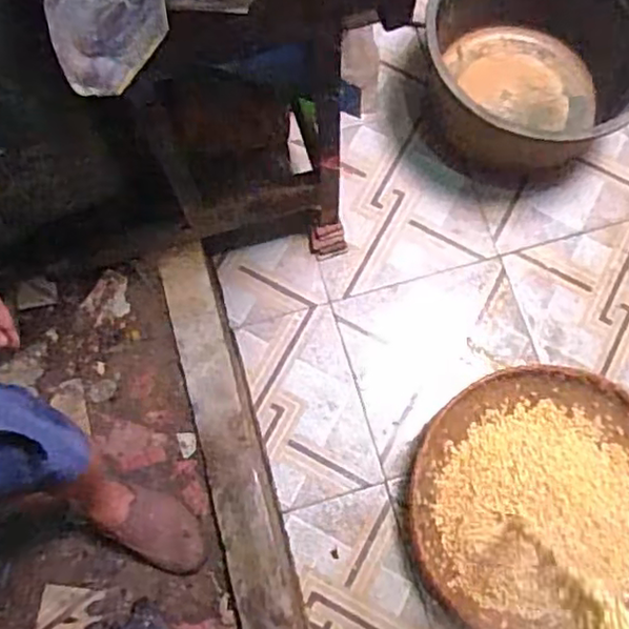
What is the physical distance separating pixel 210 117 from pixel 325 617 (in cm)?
95.4

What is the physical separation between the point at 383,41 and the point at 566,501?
109.9 centimetres

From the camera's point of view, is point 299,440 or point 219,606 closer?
point 219,606

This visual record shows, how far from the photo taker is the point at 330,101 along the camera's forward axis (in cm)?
113.7

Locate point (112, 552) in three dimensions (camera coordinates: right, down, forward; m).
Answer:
(-0.373, 0.440, 1.263)

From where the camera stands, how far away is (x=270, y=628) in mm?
1167

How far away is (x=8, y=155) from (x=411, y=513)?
0.969 meters

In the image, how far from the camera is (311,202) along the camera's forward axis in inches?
54.59

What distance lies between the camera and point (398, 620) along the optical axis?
1317 mm

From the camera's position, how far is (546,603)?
4.171 feet

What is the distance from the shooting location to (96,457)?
131.2 centimetres

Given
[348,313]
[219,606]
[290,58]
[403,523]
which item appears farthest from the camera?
[348,313]

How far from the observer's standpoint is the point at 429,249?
157.2cm

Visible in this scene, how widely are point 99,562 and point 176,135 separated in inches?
30.79

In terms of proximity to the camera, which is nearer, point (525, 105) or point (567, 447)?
point (567, 447)

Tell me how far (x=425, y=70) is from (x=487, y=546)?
111.7 centimetres

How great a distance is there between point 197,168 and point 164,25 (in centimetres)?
51.4

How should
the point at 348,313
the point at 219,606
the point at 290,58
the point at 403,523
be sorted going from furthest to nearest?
1. the point at 348,313
2. the point at 403,523
3. the point at 219,606
4. the point at 290,58

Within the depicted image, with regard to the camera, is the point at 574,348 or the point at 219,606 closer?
the point at 219,606

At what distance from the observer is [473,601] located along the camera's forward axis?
1.300 m

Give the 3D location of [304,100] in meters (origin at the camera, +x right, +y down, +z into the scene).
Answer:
(-0.016, -0.356, 1.141)

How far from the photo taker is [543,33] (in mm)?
1674

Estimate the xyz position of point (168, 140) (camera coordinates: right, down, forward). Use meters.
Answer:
(-0.242, -0.290, 1.144)
